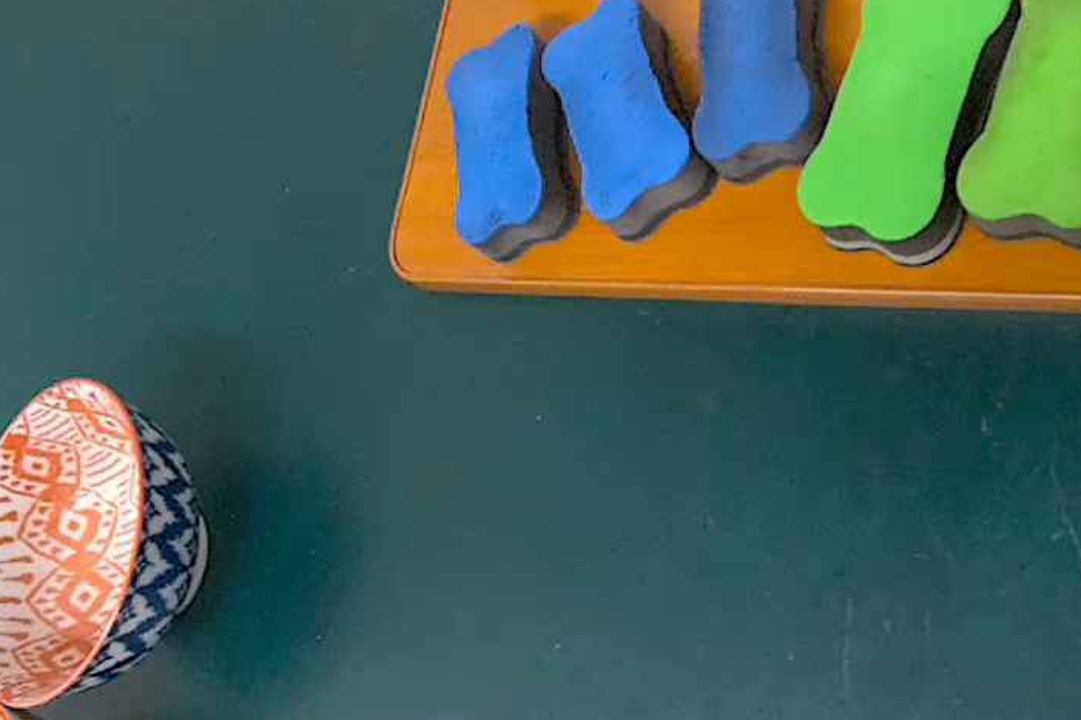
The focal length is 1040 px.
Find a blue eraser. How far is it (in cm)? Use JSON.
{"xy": [651, 176], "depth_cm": 31.1}
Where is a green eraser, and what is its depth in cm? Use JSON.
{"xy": [1052, 162], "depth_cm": 24.6}
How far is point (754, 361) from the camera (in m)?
0.310
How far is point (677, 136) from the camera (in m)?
0.308
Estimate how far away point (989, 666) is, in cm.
25.6
